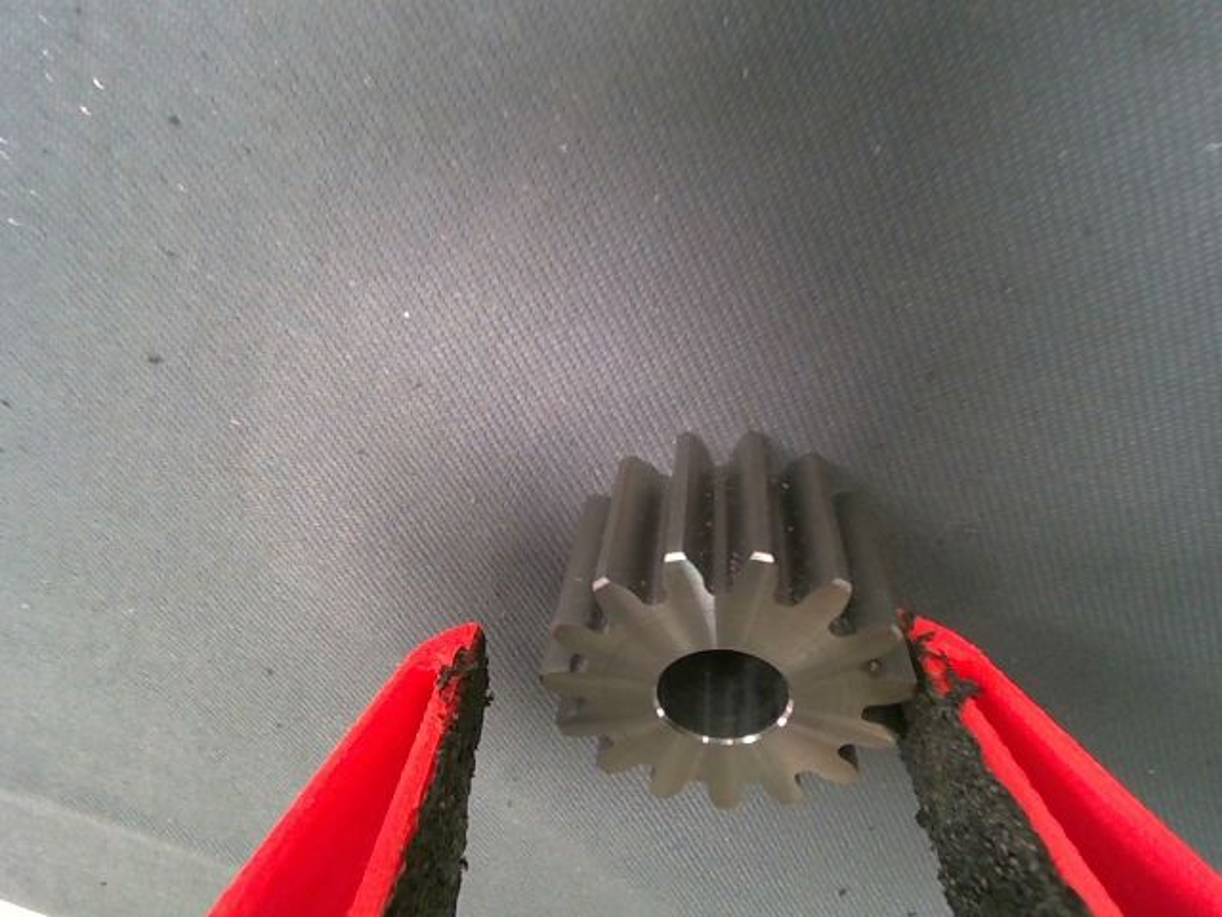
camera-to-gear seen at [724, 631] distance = 7.5 centimeters
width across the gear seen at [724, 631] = 3.9 centimeters
